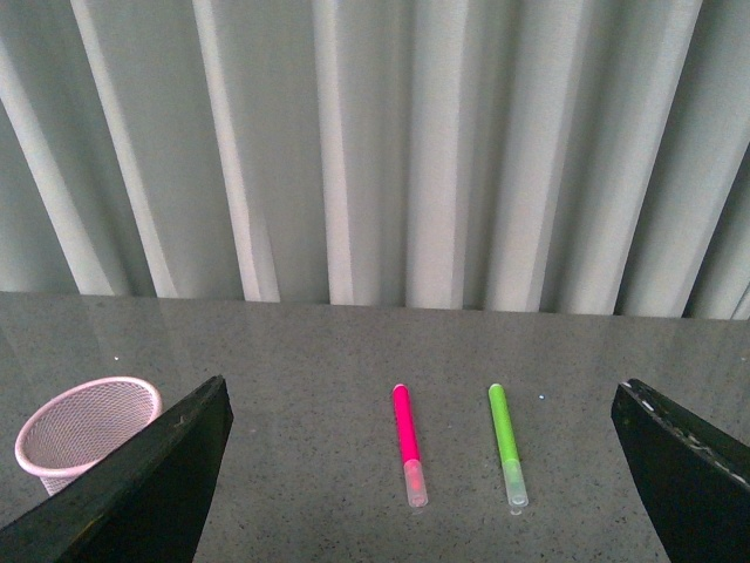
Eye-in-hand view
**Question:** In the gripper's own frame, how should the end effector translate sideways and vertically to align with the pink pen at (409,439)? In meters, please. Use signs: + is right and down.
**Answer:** 0.022, 0.263

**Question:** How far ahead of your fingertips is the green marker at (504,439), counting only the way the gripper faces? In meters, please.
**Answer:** 0.223

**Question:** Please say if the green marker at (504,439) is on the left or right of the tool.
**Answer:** right

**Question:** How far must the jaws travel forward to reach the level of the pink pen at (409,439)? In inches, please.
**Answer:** 8.8

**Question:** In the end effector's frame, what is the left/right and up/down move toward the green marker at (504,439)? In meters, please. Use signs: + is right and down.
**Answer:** 0.109, 0.263

